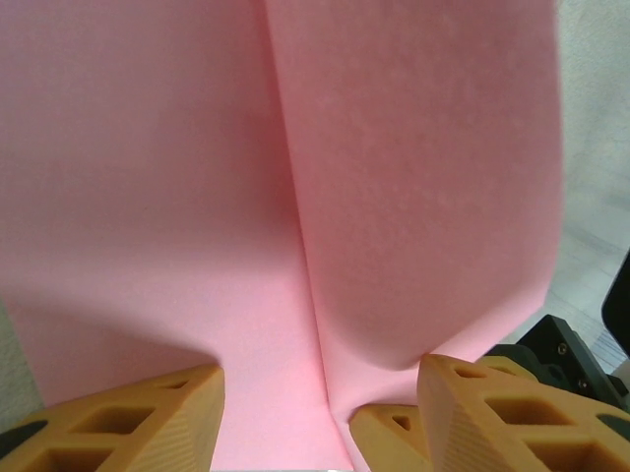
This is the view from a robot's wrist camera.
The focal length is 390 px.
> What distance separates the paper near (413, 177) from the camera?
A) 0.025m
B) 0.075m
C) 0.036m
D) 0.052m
B
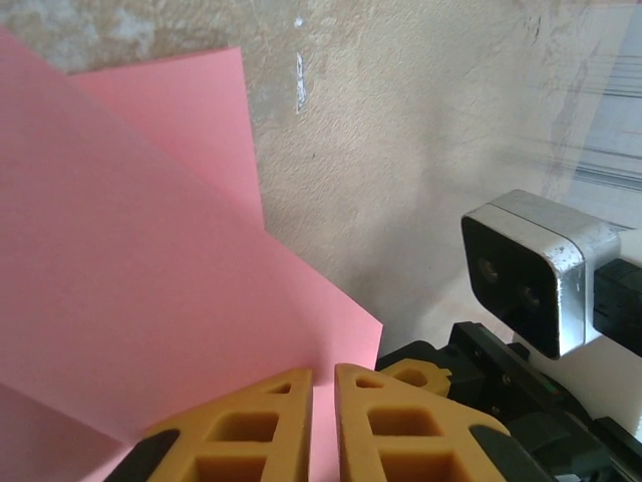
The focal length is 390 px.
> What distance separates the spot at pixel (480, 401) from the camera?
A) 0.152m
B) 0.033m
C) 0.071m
A
